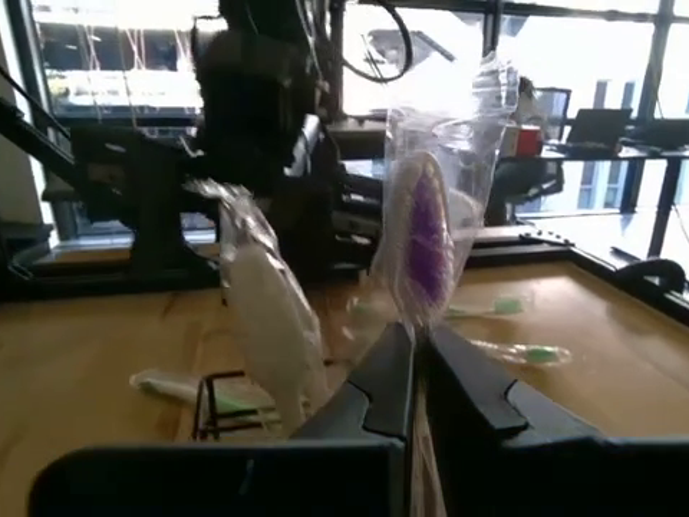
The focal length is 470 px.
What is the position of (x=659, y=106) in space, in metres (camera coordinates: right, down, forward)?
(2.518, -1.211, 3.495)

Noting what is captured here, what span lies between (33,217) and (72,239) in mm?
255

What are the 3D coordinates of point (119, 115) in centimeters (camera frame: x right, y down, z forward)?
(-151.3, -96.7, 323.0)

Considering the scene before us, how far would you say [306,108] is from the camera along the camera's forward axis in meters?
0.266

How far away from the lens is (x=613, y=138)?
7.759ft

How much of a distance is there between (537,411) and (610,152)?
2595mm

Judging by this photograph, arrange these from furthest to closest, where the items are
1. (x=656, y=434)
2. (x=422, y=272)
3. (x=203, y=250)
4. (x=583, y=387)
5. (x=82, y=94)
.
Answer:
(x=82, y=94)
(x=203, y=250)
(x=583, y=387)
(x=656, y=434)
(x=422, y=272)

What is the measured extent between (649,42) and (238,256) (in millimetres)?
4304

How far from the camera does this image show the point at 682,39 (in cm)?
333.2

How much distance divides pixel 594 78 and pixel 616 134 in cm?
132.4

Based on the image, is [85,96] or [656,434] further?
[85,96]

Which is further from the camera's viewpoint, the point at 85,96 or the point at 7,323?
the point at 85,96

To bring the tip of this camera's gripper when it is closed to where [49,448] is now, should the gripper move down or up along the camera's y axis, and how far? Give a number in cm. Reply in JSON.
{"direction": "down", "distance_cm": 10.8}

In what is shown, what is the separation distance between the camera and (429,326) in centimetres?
9.8

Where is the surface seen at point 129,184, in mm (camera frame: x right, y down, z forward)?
(-115, -40, 258)

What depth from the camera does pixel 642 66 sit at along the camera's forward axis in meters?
3.378

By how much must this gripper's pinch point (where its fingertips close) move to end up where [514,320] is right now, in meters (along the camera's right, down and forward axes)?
(0.163, 0.048, 0.375)

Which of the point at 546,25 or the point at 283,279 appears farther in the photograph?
the point at 546,25

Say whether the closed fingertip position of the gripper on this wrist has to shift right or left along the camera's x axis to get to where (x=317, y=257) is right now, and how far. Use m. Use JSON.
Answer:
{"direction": "left", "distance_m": 0.034}

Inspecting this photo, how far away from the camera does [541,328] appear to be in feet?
1.525

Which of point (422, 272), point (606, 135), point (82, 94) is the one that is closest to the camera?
point (422, 272)

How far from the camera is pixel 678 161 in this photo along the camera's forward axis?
239.8cm

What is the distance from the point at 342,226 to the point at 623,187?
3762 millimetres

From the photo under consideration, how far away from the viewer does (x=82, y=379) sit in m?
0.395

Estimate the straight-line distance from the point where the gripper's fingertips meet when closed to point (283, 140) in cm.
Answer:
19.3

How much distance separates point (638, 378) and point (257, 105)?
375 mm

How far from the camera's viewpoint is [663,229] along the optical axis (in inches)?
112.30
